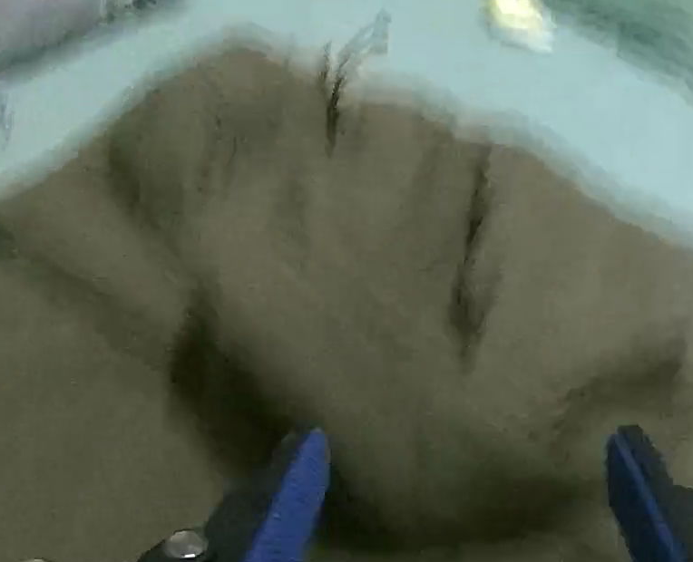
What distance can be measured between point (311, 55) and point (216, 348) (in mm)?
411

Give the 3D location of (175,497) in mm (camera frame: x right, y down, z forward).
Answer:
(-81, 95, 238)

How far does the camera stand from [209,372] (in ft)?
0.916

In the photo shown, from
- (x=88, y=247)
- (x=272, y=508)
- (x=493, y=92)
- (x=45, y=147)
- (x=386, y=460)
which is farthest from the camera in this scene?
(x=493, y=92)

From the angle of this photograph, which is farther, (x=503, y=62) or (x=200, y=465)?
(x=503, y=62)

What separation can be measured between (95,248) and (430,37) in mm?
536

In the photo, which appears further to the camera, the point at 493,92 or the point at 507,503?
the point at 493,92

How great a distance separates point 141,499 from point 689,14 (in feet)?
3.356

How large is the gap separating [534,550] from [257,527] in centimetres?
21.0

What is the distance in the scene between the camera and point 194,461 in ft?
0.825

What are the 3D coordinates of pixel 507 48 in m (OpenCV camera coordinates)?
(0.210, -0.327, 0.723)

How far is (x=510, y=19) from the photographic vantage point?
75.5 cm

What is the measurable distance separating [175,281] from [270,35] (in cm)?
40.1

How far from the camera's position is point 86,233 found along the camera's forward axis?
0.319m

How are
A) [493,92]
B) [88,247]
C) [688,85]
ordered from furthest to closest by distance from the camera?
[688,85]
[493,92]
[88,247]

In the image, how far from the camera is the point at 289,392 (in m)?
0.257

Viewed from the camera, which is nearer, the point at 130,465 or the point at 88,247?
the point at 130,465

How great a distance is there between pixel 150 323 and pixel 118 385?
40mm

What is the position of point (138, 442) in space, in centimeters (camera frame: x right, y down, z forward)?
(-10.1, 7.3, 25.0)

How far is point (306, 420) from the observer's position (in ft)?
0.824

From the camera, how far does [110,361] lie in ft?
0.888

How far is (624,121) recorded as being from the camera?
63.8 cm

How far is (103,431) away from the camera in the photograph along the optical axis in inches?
9.78
